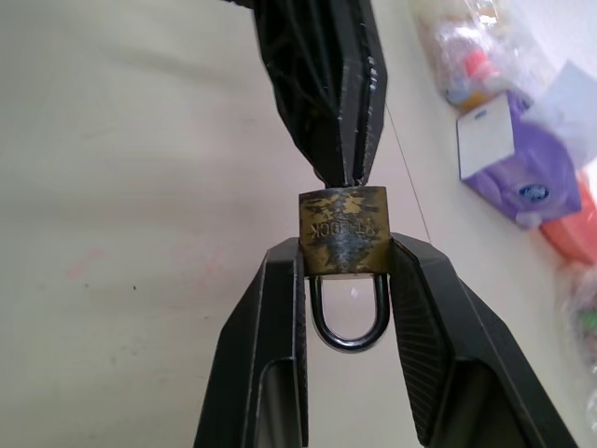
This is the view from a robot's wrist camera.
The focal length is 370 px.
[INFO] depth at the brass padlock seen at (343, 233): 9.2 centimeters
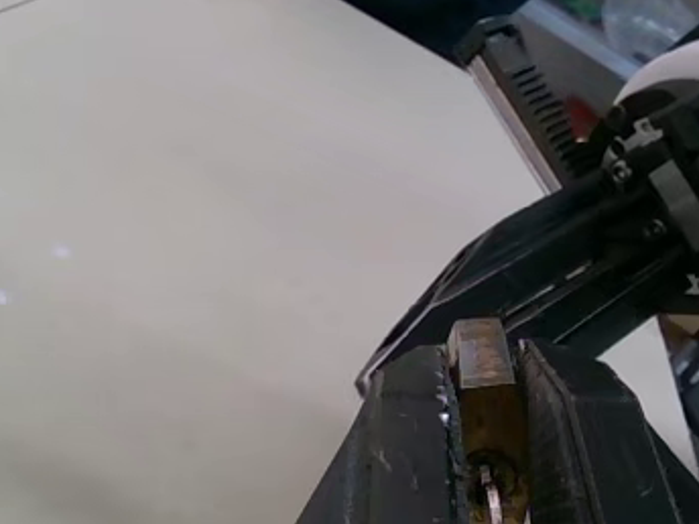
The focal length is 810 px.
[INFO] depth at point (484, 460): 9.3 centimeters
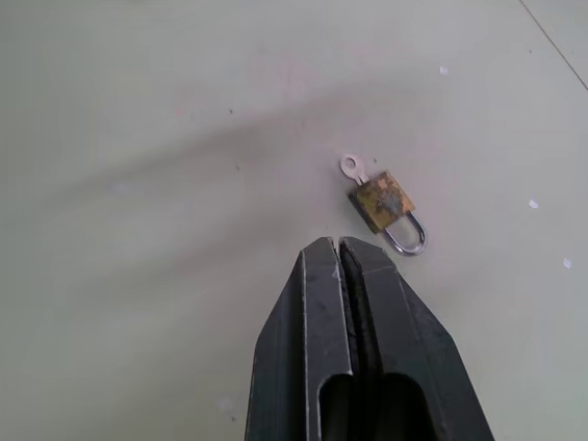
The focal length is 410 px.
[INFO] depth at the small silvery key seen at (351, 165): 19.4 centimeters
